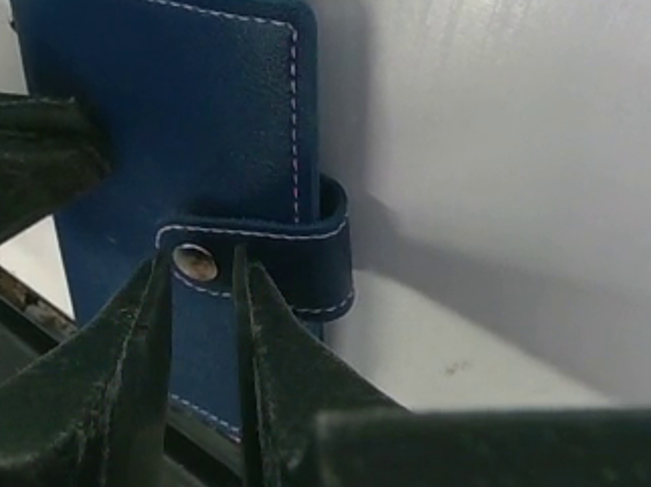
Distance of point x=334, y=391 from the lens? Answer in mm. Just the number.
87
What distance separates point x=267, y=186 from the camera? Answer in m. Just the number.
0.142
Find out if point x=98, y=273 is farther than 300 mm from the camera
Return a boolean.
False
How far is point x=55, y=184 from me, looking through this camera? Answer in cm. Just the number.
15.5
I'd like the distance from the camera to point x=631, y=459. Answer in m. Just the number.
0.035
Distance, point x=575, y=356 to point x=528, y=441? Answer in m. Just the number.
0.112
